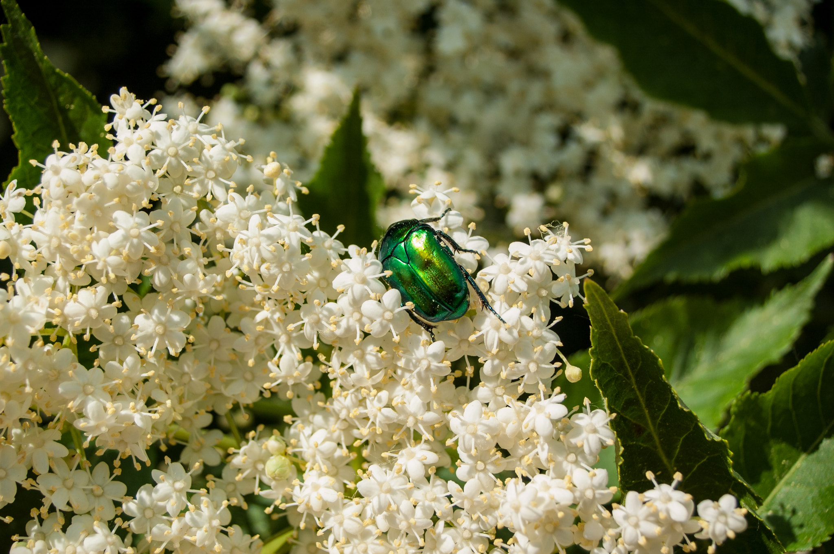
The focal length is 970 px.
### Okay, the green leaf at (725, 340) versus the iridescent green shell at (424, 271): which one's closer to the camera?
The iridescent green shell

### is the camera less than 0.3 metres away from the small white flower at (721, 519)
Yes

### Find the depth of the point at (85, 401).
~0.134 metres

